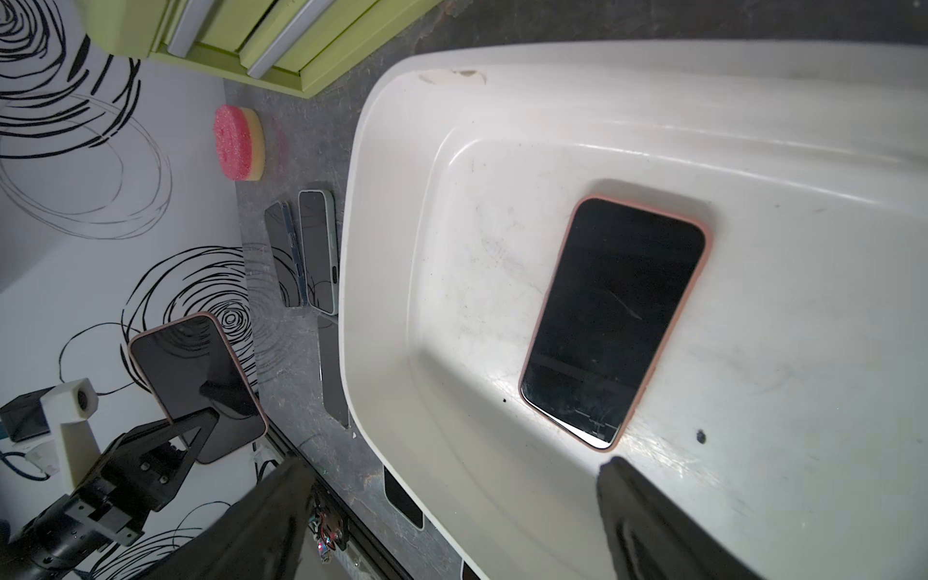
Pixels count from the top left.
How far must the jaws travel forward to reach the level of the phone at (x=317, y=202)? 34.5cm.
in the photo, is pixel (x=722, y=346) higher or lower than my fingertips Higher.
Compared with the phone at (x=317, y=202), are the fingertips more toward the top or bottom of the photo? Bottom.
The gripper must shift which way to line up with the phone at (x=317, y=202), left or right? Left.
